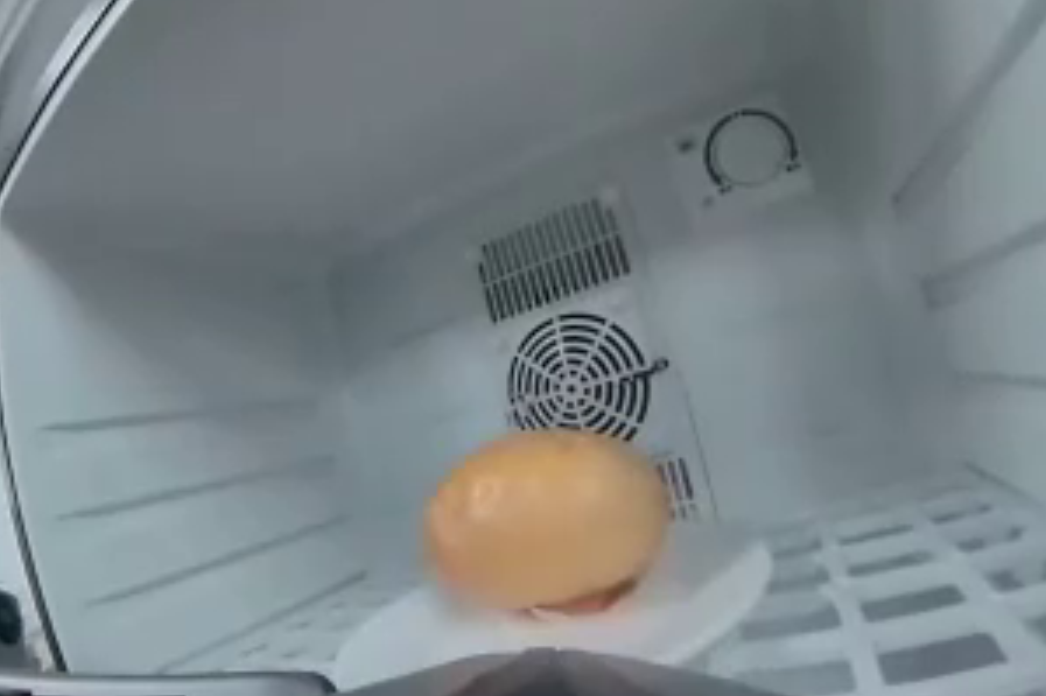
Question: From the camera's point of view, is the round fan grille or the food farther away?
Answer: The round fan grille.

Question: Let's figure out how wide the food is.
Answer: About 8 cm.

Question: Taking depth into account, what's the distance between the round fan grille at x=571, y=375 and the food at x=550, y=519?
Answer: About 13 cm.

